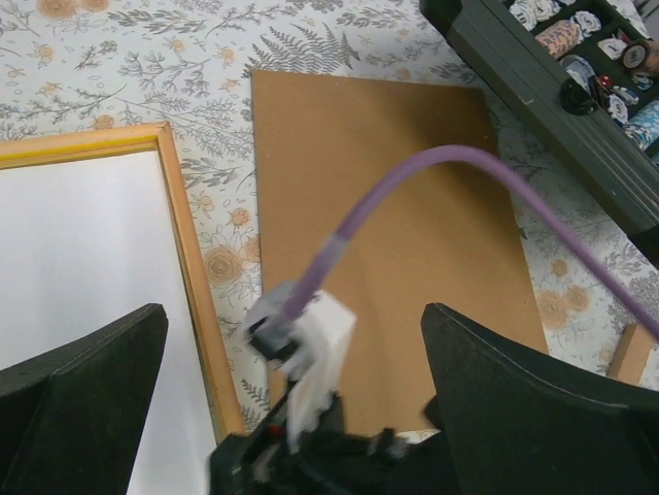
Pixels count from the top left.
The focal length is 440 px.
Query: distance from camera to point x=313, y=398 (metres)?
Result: 0.218 m
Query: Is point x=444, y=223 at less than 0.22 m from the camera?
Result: Nope
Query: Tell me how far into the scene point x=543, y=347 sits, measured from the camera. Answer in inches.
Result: 19.2 in
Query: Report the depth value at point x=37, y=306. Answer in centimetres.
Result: 36.9 cm
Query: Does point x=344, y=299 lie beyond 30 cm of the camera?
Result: Yep
